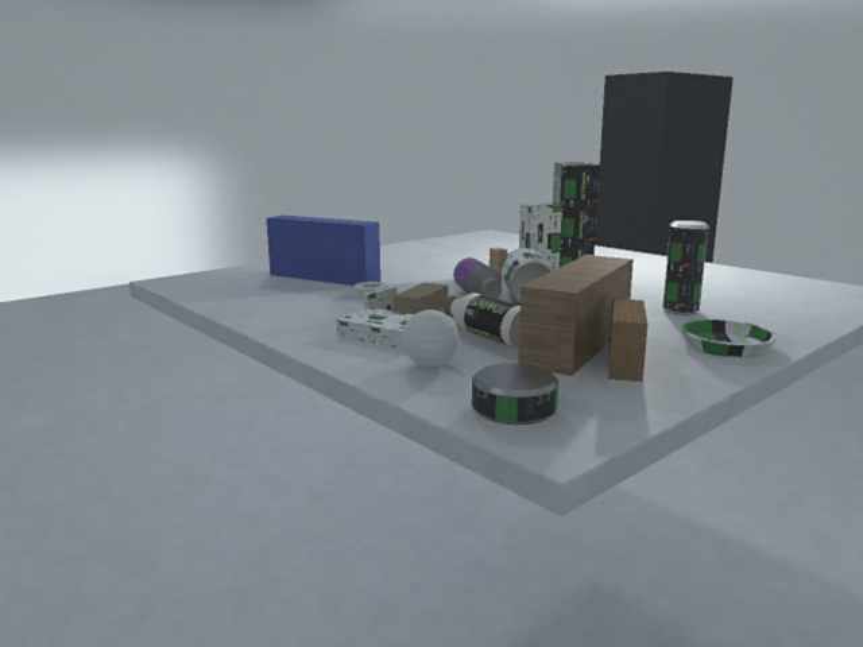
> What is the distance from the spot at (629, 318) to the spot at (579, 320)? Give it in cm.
5.4 cm
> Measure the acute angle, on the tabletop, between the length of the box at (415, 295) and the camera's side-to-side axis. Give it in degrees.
64°
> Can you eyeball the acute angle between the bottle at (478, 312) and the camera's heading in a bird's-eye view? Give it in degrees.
38°
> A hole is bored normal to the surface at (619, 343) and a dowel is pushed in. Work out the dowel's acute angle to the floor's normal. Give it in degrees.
90°
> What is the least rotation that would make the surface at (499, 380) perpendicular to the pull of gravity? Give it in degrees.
1°
